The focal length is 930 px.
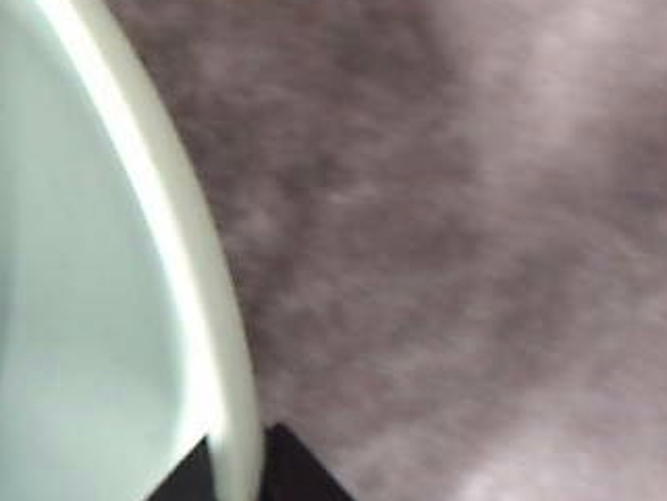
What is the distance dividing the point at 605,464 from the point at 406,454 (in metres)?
0.027

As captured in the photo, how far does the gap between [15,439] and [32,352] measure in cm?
1.5

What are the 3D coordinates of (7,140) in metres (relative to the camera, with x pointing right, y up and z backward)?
(-0.048, 0.016, -0.133)

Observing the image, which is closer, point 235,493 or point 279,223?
point 235,493

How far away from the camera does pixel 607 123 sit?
11.9cm

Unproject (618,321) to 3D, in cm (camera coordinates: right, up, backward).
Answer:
(3.5, -0.9, -12.2)

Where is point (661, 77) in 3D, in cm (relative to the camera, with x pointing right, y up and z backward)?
(3.9, 2.1, -11.6)

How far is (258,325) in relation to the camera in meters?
0.142

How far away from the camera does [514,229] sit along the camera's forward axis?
125mm

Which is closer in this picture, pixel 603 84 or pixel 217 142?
pixel 603 84

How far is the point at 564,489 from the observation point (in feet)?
0.421

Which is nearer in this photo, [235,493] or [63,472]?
[235,493]

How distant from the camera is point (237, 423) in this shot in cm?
10.5

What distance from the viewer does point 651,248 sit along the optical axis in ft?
0.392

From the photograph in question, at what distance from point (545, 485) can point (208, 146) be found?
6.8 cm

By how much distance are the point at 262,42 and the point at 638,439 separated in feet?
0.241

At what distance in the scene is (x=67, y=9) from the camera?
0.368 ft

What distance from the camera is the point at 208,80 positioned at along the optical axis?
14.0 centimetres

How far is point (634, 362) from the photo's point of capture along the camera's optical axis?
0.401 ft

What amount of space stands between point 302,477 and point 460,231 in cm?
4.1

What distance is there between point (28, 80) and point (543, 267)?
74mm
